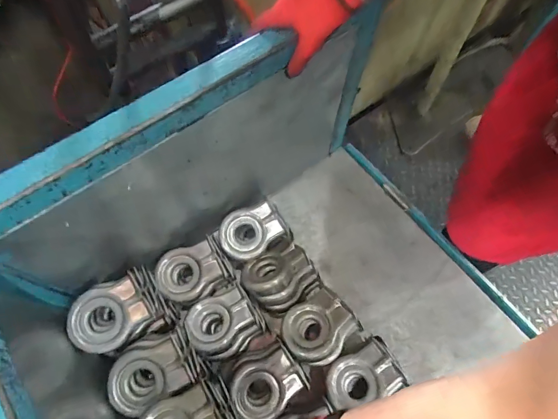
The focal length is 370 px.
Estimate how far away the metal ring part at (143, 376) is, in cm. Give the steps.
Opposite edges: (108, 399), (179, 352)
Real size ≈ 13.0 cm
Apparent size = √((179 − 108)² + (399 − 352)²) = 85 px
Distance = focal length × real size ÷ apparent size = 370 × 13.0 ÷ 85 = 56.6 cm
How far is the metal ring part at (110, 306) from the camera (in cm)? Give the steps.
Opposite edges: (70, 341), (158, 291)
Real size ≈ 16.4 cm
Apparent size = √((158 − 70)² + (341 − 291)²) = 101 px
Distance = focal length × real size ÷ apparent size = 370 × 16.4 ÷ 101 = 60.1 cm
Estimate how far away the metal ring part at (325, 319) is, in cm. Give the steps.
Opposite edges: (291, 353), (345, 305)
Real size ≈ 12.8 cm
Apparent size = √((345 − 291)² + (353 − 305)²) = 72 px
Distance = focal length × real size ÷ apparent size = 370 × 12.8 ÷ 72 = 65.8 cm
